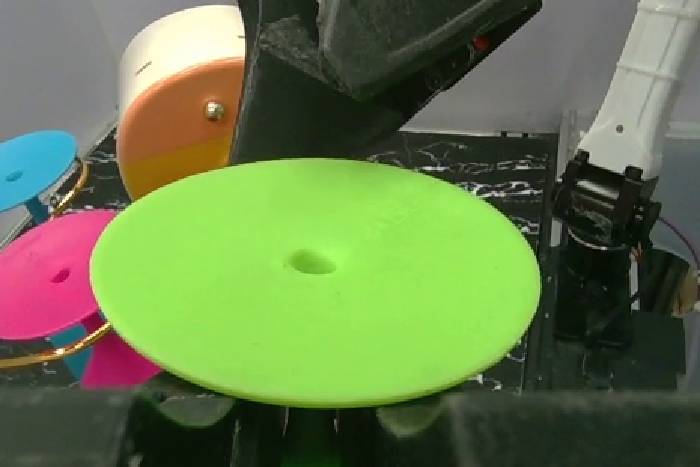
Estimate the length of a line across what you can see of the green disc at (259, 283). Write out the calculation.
True span ≈ 6.8 cm
Opposite edges: (92, 283), (539, 283)
Span in pixels = 539 - 92 = 447 px
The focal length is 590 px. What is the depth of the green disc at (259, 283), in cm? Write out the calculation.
Depth = focal length · true span / span in pixels = 590 · 6.8 / 447 = 9.0 cm
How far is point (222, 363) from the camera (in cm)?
7.3
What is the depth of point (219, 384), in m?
0.07
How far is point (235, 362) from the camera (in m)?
0.07
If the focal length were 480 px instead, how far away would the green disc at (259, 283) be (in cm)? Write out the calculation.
Depth = focal length · true span / span in pixels = 480 · 6.8 / 447 = 7.3 cm
